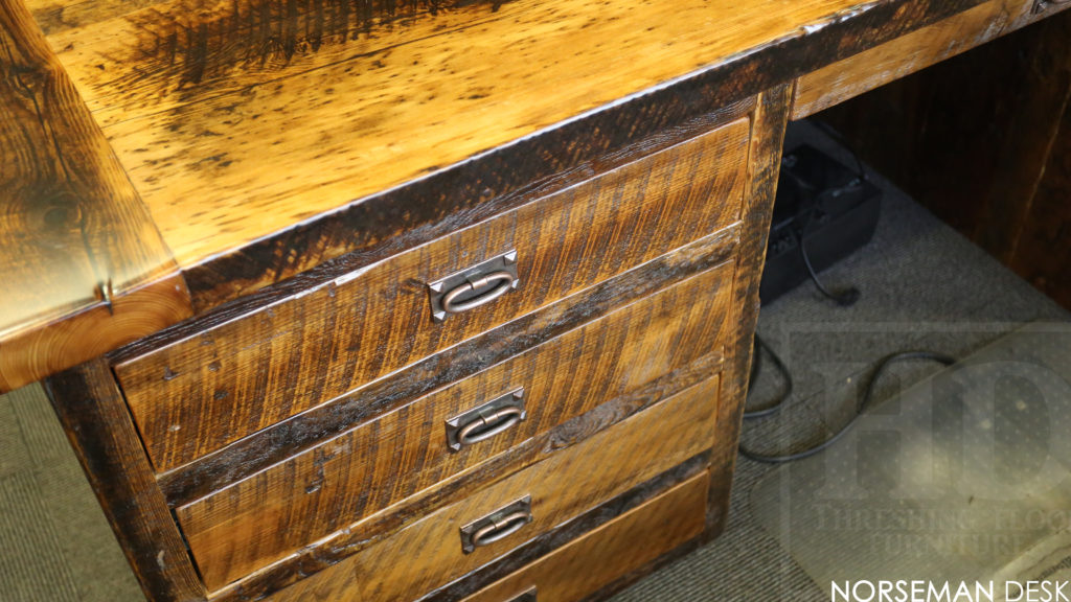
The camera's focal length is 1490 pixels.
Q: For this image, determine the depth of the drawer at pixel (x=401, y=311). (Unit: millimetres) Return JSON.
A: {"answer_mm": 948}
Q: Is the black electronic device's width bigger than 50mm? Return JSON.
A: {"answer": true}
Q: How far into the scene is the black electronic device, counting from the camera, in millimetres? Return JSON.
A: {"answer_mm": 1609}
